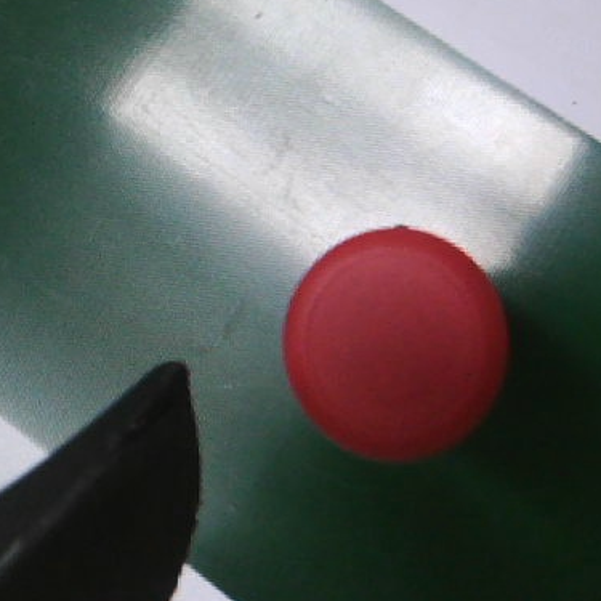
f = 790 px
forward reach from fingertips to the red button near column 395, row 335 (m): 0.02
